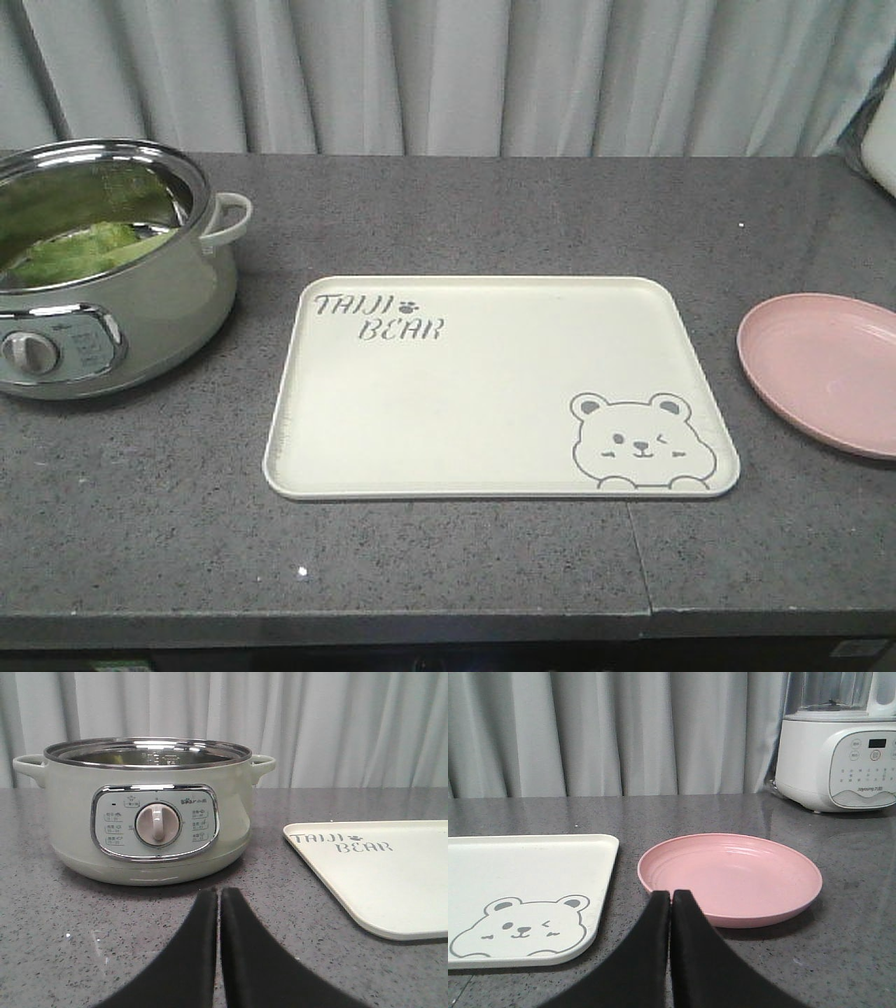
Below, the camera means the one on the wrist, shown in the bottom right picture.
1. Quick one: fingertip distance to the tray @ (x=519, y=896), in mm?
307
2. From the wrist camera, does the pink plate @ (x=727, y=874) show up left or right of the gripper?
right
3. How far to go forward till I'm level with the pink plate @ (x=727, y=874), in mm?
262
